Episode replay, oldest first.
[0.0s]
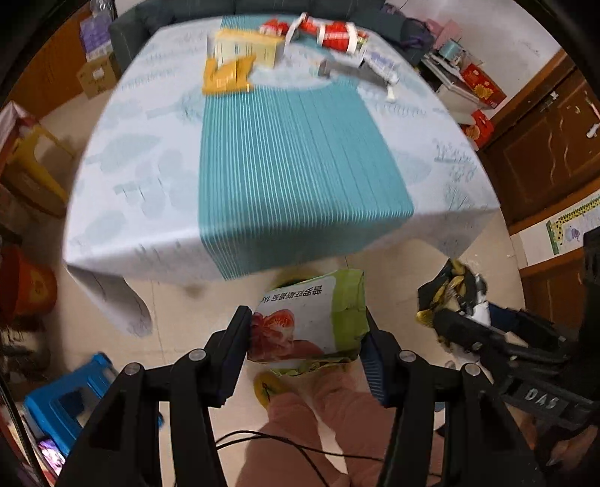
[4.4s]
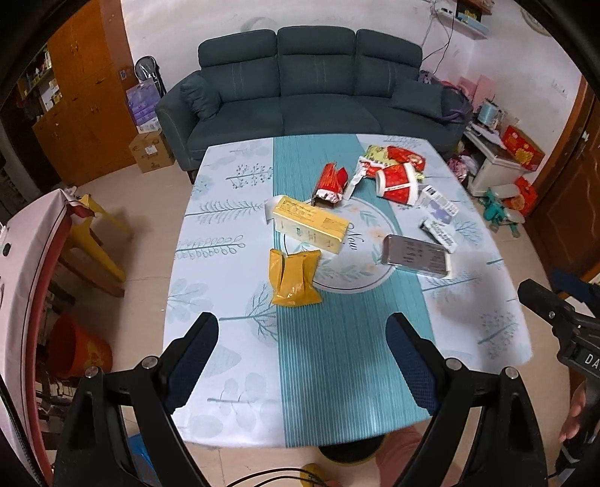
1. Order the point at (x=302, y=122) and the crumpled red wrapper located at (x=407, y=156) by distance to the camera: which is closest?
crumpled red wrapper located at (x=407, y=156)
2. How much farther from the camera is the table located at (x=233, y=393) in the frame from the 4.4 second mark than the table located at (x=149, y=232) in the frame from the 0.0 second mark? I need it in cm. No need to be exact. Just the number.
8
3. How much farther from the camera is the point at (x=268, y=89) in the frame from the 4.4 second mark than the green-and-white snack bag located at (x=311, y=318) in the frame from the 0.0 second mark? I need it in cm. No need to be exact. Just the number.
131
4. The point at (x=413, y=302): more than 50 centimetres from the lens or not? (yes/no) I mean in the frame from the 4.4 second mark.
No.
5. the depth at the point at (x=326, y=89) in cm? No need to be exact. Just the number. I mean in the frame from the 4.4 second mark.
143
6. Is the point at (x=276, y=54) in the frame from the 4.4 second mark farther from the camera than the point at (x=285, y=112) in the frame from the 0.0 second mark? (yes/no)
Yes.
